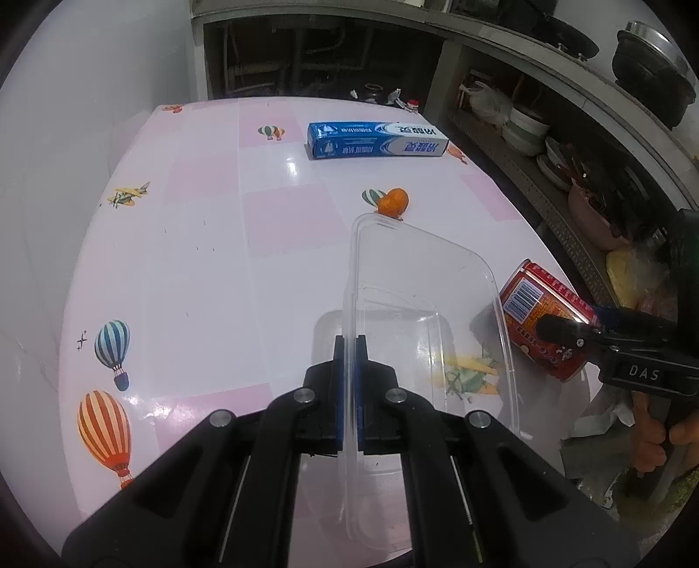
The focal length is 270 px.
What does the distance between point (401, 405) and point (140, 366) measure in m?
0.194

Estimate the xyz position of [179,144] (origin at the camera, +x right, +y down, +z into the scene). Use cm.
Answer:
(-26.1, -20.3, 30.9)

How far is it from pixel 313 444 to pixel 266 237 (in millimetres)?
201

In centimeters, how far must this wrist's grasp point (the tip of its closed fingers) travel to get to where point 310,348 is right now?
6.4

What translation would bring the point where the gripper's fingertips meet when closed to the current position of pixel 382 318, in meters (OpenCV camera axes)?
(0.023, -0.005, 0.067)

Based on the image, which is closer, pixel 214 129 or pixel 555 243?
pixel 214 129

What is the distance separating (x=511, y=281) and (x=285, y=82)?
1.512 meters

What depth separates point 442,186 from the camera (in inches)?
12.77

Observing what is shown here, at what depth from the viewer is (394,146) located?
334 millimetres

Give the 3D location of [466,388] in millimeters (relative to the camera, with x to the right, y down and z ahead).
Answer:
(89, 84, 181)

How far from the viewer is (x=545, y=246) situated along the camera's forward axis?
0.298 m

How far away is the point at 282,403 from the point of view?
0.075 meters

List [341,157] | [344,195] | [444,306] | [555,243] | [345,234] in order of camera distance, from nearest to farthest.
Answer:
[444,306], [345,234], [344,195], [341,157], [555,243]

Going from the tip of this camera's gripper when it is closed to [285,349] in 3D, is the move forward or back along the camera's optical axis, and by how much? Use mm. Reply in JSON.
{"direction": "forward", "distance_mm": 51}

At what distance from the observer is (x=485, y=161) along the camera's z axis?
0.937 m

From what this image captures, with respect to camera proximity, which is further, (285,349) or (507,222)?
(507,222)

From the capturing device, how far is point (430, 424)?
0.217 feet

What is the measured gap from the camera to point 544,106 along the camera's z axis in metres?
0.833

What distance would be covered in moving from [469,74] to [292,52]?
2.826 ft

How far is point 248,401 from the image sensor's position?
0.513 feet

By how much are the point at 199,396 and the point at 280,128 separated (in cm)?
37.5

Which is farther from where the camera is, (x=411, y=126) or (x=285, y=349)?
(x=411, y=126)

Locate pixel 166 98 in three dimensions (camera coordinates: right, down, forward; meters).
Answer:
(-0.519, -0.507, 0.488)

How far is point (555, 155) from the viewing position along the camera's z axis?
1.975ft

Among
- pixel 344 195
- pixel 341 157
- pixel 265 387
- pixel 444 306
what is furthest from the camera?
pixel 341 157

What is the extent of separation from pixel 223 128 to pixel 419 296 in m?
0.385

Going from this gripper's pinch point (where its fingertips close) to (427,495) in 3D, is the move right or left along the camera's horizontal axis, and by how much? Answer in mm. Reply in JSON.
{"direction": "right", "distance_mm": 17}
